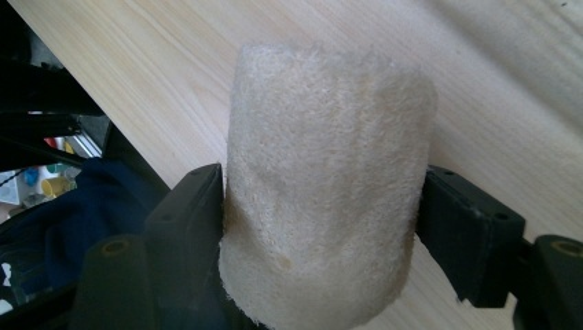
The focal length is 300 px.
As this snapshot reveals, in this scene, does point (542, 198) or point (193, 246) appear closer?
point (193, 246)

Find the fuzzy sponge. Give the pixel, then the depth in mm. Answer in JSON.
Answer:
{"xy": [323, 206], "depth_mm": 74}

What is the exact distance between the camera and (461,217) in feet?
0.242

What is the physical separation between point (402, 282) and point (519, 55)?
96mm

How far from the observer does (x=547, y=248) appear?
62mm

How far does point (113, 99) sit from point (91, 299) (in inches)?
8.15

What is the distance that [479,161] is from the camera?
0.408 ft

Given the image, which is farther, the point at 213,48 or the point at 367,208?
the point at 213,48

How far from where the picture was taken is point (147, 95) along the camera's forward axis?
203 mm

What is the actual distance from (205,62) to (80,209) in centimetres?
25.8

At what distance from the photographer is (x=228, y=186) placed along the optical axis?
87mm

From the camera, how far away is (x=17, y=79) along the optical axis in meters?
0.360

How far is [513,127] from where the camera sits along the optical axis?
0.117 meters

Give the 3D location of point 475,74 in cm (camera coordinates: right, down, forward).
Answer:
(7.4, -3.6, 11.9)

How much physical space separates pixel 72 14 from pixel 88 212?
0.602 ft

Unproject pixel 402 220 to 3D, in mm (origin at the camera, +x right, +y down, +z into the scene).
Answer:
(30, 15, 81)

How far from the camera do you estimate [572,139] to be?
110 millimetres
